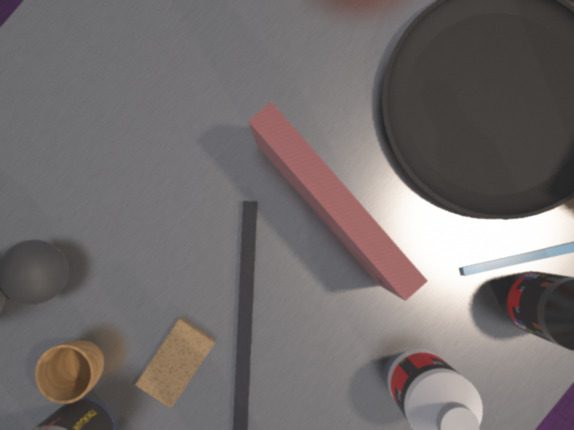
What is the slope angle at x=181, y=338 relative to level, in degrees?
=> 0
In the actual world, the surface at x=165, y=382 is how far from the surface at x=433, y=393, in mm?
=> 258
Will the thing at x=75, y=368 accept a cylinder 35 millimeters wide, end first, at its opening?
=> yes
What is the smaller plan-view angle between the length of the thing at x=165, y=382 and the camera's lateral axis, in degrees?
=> 56
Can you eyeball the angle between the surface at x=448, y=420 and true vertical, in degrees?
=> 89
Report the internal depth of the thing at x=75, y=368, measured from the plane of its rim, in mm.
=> 49
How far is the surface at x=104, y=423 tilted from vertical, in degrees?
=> 0
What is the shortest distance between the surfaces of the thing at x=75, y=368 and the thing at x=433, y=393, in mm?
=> 280
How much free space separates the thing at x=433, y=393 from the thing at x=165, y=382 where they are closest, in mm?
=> 177
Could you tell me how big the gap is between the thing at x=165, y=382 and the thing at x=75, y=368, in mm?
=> 34
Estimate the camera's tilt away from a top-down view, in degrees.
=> 2
